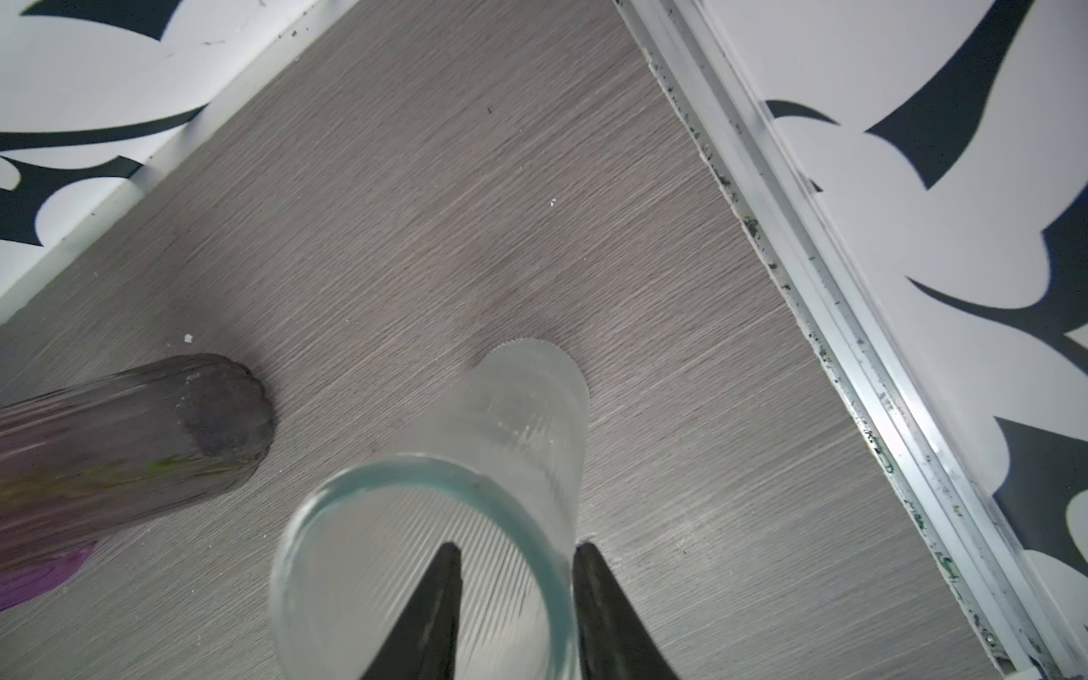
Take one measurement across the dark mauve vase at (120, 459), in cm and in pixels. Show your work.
Physical span ≈ 8.1 cm
Edges: (87, 382), (146, 519)
Span in the image = √((146 - 87)² + (519 - 382)²) = 149 px
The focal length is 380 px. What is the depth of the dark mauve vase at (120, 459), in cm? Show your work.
Distance from the camera = focal length · physical span / span in the image = 380 · 8.1 / 149 = 20.7 cm
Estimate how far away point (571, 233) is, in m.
0.267
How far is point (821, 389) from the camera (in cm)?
25.4
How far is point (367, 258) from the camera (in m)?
0.287
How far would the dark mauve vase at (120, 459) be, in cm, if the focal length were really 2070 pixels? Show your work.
Distance from the camera = focal length · physical span / span in the image = 2070 · 8.1 / 149 = 112.5 cm
